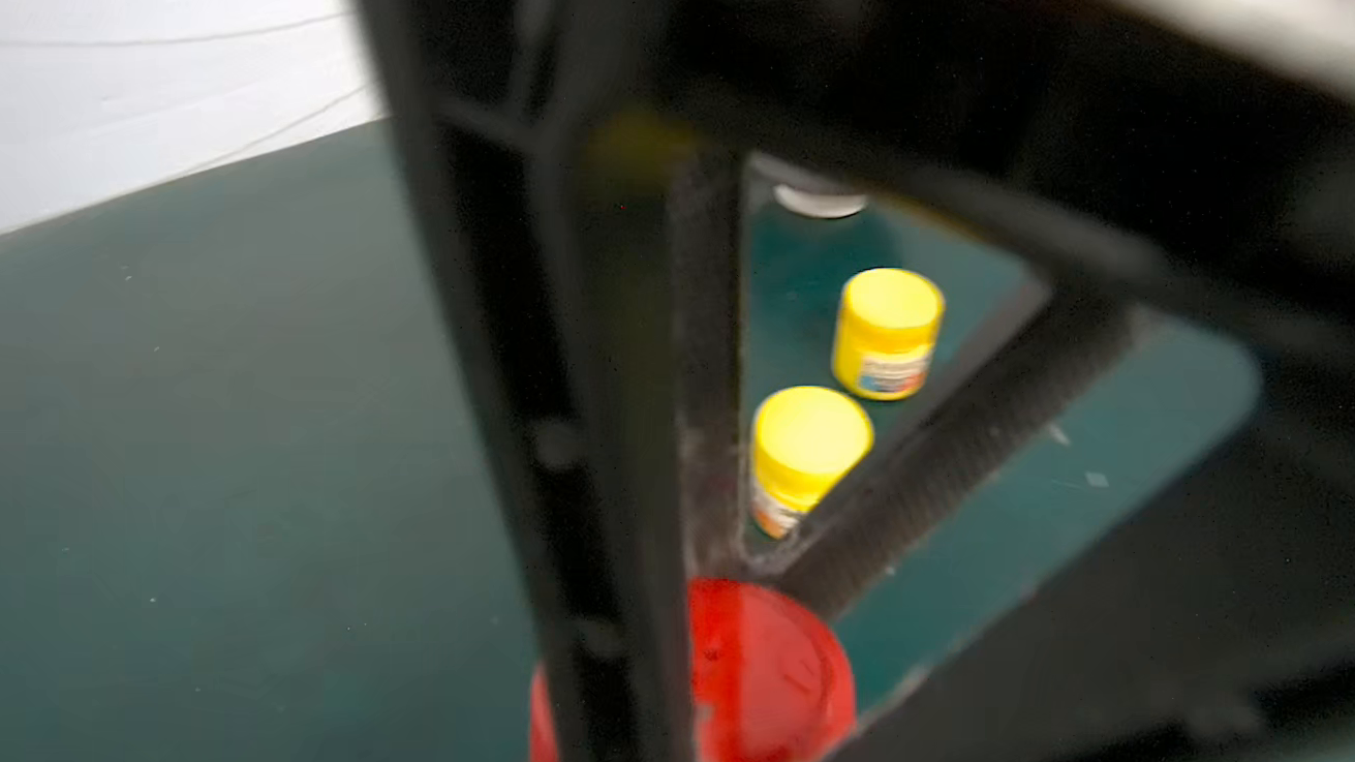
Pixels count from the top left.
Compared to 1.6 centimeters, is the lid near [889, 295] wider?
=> yes
